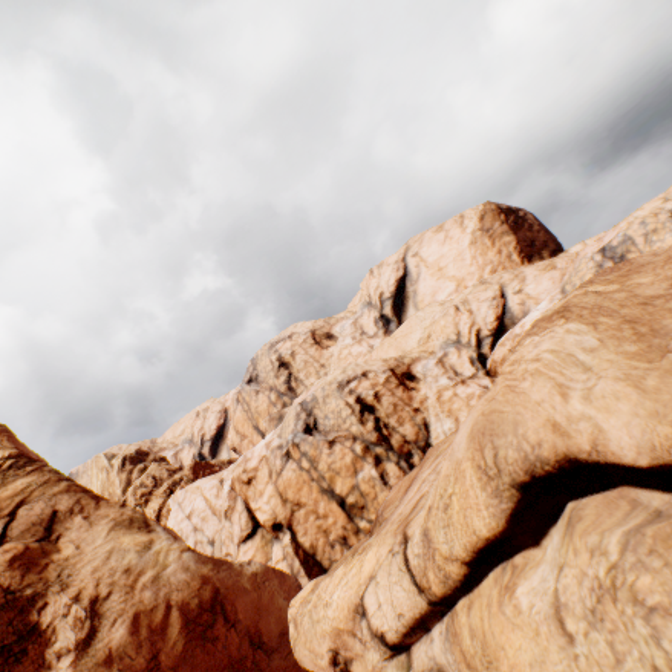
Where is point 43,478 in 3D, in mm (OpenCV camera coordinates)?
(-16637, 8068, 26392)

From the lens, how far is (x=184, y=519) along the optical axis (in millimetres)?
63681

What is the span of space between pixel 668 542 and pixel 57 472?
29.1m

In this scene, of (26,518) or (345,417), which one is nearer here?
(26,518)

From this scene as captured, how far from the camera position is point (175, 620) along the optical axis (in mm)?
20774

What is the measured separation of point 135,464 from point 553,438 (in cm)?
7980

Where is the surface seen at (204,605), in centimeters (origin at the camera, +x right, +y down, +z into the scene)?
(-591, 1178, 2165)

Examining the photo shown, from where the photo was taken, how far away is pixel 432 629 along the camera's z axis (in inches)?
510

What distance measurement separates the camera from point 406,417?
45.6m

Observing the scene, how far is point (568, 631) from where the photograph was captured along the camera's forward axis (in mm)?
9366

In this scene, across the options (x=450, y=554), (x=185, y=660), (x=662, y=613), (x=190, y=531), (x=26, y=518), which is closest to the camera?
(x=662, y=613)

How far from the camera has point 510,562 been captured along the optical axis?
35.7 feet

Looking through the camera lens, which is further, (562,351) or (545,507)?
(545,507)

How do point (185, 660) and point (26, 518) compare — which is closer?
point (185, 660)

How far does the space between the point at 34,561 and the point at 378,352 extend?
141ft

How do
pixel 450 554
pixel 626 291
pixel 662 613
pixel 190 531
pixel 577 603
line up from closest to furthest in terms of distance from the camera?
pixel 662 613 → pixel 577 603 → pixel 626 291 → pixel 450 554 → pixel 190 531

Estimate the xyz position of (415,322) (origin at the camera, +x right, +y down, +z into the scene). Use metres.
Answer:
(8.71, -1.70, 57.74)

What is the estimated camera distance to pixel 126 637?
1978 centimetres

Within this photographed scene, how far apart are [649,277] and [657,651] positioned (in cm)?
604

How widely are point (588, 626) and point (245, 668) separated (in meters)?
17.4

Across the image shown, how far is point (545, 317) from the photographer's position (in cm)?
1098

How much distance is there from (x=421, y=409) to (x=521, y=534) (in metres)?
35.6

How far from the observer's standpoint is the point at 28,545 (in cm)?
2230
